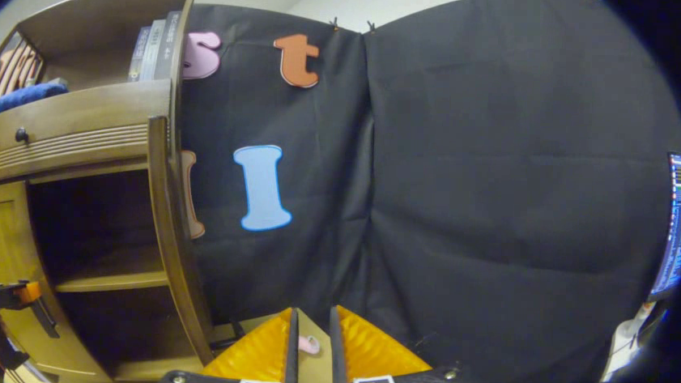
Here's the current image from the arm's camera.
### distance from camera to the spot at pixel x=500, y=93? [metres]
Somewhere near 0.604 metres.

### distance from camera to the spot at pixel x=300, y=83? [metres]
Somewhere near 0.843 metres.

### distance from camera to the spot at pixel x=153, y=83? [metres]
Somewhere near 0.293 metres.

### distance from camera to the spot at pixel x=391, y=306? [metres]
Somewhere near 0.952 metres.

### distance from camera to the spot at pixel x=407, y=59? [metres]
Somewhere near 0.834 metres.

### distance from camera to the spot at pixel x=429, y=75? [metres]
Somewhere near 0.777 metres.

